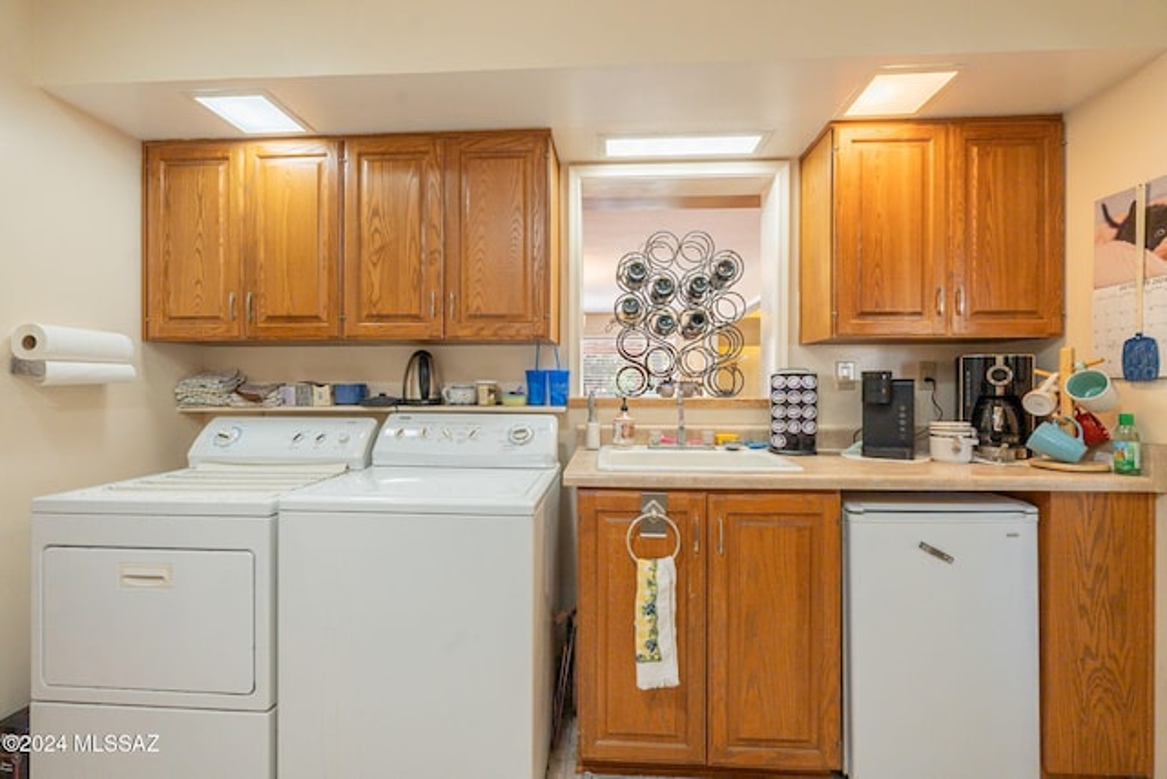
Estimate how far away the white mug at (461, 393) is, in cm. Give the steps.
Edges: (441, 393), (477, 393)
Physical span ≈ 14.7 cm
Span in the image = 477 - 441 = 36 px
Focal length ≈ 540 px
Distance = focal length * physical span / span in the image = 540 * 14.7 / 36 = 220.5 cm
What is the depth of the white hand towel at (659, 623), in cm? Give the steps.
Edges: (654, 558), (657, 689)
Physical span ≈ 37.9 cm
Span in the image = sqrt((657 - 654)^2 + (689 - 558)^2) = 131 px
Distance = focal length * physical span / span in the image = 540 * 37.9 / 131 = 156.2 cm
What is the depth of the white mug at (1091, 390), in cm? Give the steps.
Edges: (1064, 390), (1116, 390)
Physical span ≈ 16.0 cm
Span in the image = 1116 - 1064 = 52 px
Distance = focal length * physical span / span in the image = 540 * 16.0 / 52 = 166.2 cm
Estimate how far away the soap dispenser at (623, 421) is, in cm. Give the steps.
Edges: (626, 397), (623, 446)
Physical span ≈ 20.1 cm
Span in the image = sqrt((626 - 623)^2 + (446 - 397)^2) = 49 px
Distance = focal length * physical span / span in the image = 540 * 20.1 / 49 = 221.5 cm
